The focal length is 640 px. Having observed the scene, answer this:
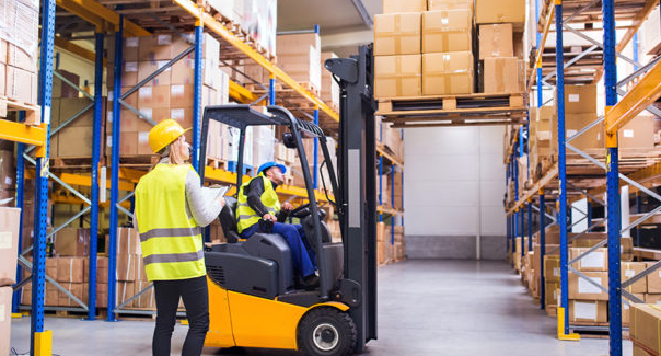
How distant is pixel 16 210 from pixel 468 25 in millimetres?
4641

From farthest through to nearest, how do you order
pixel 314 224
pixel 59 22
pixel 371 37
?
pixel 371 37 > pixel 59 22 > pixel 314 224

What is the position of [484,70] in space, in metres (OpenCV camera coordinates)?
(1.56, -1.09, 6.48)

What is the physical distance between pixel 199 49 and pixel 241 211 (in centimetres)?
237

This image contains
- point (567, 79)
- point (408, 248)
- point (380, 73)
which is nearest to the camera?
point (380, 73)

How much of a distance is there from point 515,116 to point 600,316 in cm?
224

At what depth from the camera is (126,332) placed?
21.4 feet

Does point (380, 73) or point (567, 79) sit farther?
point (567, 79)

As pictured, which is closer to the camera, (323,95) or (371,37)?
(323,95)

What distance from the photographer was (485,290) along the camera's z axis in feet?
37.6

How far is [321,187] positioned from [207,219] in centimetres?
982

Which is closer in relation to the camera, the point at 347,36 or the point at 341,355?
the point at 341,355

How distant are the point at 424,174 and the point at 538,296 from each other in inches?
570

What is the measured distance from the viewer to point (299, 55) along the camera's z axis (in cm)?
1151

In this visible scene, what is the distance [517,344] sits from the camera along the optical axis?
617cm

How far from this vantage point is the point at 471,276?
1484 centimetres

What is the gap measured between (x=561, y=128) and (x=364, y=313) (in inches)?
110

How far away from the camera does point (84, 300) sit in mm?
7529

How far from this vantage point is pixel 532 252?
11.4m

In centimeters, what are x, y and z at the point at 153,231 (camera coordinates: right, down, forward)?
(-102, 31, 367)

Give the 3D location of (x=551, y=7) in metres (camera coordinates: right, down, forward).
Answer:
(2.41, -1.86, 6.99)

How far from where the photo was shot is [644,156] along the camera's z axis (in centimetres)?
640

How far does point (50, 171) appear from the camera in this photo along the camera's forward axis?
8104mm
